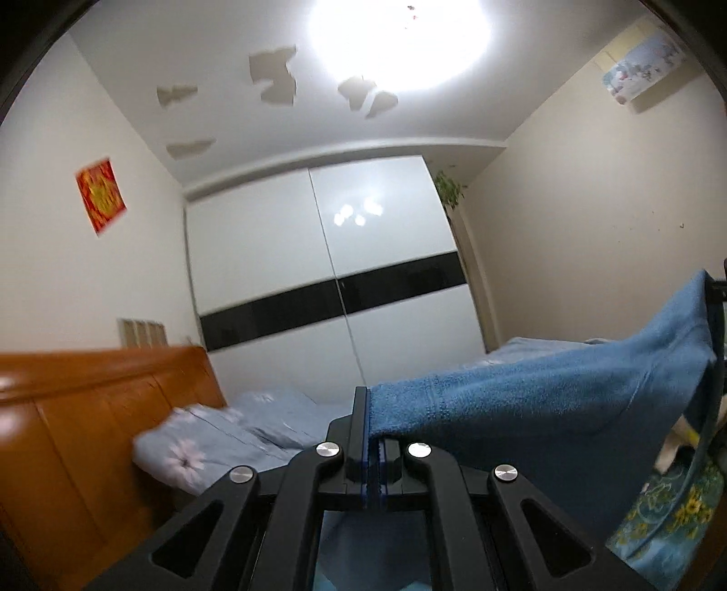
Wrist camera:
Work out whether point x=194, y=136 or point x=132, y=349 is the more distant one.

Point x=194, y=136

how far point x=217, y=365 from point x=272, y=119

1.83 m

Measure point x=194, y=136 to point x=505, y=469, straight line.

2.26 m

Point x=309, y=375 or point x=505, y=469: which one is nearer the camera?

Point x=505, y=469

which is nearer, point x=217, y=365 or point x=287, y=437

Point x=287, y=437

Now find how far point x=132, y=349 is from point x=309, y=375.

1.23 m

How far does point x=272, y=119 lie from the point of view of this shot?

1.54 m

